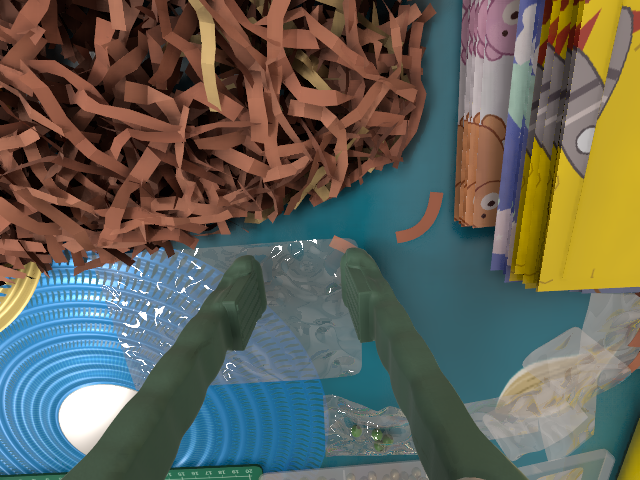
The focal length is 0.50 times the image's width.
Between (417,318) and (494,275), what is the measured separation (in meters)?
0.051

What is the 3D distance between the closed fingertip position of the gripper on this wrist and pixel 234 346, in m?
0.049

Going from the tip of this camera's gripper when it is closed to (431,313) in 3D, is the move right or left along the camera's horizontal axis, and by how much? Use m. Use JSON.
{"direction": "right", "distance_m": 0.077}

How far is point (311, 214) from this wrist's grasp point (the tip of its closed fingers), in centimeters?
3.6

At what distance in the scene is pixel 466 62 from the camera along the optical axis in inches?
5.86

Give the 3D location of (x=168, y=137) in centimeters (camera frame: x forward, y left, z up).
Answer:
(12.2, 5.6, 3.8)

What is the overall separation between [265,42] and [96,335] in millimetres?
195

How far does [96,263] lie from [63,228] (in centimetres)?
3.8

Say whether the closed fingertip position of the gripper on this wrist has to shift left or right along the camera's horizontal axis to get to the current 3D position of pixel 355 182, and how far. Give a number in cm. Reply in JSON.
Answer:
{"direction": "right", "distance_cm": 2.7}

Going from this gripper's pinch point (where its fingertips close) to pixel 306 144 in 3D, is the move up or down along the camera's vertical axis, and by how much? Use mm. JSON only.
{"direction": "up", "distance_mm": 61}

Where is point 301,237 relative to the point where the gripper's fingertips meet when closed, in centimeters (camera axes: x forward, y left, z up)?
(0.8, 0.1, 2.3)

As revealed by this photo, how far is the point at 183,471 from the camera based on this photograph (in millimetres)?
245

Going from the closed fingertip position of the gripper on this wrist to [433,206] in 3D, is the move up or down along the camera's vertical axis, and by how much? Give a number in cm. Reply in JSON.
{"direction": "up", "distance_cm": 4.0}

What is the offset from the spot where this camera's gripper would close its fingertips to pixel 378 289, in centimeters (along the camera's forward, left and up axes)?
(-3.7, -3.3, 0.1)

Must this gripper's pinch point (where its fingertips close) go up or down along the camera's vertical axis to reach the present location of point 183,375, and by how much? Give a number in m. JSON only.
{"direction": "down", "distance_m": 0.020}

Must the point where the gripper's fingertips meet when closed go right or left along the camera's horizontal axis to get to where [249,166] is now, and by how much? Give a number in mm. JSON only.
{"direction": "left", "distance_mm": 20}

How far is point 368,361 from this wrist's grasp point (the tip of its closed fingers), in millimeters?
80

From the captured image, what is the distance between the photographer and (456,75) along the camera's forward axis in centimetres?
15.5

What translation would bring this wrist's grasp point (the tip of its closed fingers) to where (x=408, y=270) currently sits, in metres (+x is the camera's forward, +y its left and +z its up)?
(0.016, -0.060, 0.004)

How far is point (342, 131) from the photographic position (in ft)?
0.451
